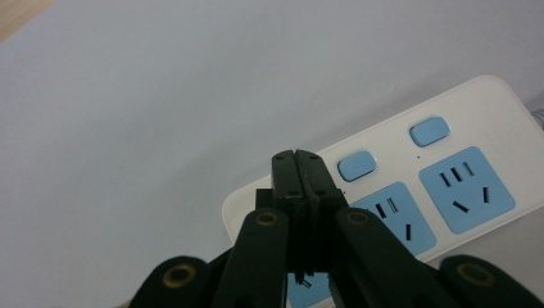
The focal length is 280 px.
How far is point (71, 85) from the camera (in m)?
0.206
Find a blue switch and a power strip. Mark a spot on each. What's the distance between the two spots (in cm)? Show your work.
Blue switch: at (431, 130), depth ≈ 14.3 cm
Power strip: at (435, 170), depth ≈ 14.0 cm
Offset across the image ≈ 2.0 cm
Depth offset = 14.3 - 14.0 = 0.3 cm
Straight-line distance = sqrt(offset across the image^2 + depth offset^2) = sqrt(2.0^2 + 0.3^2) = 2.0 cm
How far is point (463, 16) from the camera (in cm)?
19.7
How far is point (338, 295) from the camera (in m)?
0.073
